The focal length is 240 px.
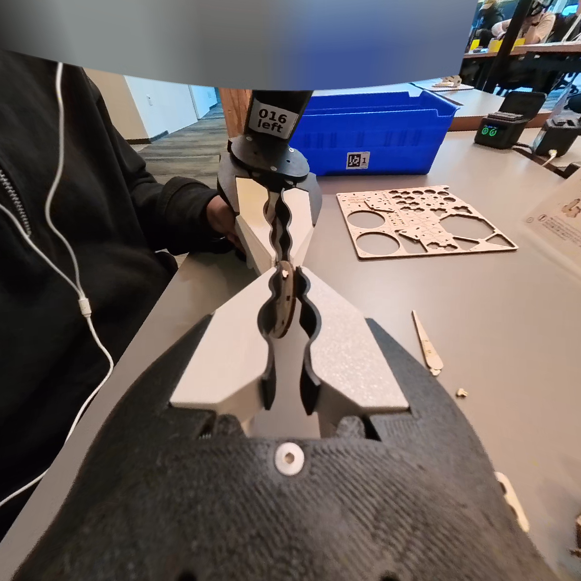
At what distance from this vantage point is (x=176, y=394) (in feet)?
0.22

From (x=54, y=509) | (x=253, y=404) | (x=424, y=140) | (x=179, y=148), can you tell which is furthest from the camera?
(x=179, y=148)

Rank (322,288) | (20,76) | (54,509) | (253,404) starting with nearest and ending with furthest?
(253,404)
(322,288)
(54,509)
(20,76)

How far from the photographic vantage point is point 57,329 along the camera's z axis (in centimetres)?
18.4

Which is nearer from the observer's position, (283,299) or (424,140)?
(283,299)

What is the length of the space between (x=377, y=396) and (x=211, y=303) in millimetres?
218

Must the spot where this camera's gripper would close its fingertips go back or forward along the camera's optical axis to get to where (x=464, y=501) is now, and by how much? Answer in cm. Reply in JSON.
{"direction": "back", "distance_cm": 10.8}

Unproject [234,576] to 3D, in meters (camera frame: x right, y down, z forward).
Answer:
(-0.008, 0.043, 0.037)

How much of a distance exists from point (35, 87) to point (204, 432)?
0.32 m

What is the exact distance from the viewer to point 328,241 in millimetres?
322

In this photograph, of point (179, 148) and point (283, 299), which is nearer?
point (283, 299)

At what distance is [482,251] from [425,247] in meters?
0.06

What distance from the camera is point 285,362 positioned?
0.664 ft

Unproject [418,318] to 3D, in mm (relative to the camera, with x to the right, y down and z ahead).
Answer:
(119, 26, 227)

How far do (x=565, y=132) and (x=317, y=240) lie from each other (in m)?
0.54

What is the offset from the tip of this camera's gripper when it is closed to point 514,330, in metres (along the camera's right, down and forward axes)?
(0.194, 0.049, 0.058)

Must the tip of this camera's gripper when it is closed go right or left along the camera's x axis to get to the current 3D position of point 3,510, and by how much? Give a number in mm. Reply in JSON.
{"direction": "left", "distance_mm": 185}

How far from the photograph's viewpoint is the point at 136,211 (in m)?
0.34

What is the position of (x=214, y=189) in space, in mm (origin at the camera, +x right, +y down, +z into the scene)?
(-102, -134, 325)

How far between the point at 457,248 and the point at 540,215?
100 millimetres

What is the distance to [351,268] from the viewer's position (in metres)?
0.28

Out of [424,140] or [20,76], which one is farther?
[424,140]

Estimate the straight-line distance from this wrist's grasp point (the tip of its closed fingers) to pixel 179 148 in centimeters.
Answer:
397.0

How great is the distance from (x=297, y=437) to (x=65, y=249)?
246 millimetres

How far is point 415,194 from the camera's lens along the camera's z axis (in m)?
0.40

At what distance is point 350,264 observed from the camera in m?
0.29

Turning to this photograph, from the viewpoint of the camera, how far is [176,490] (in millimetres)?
45
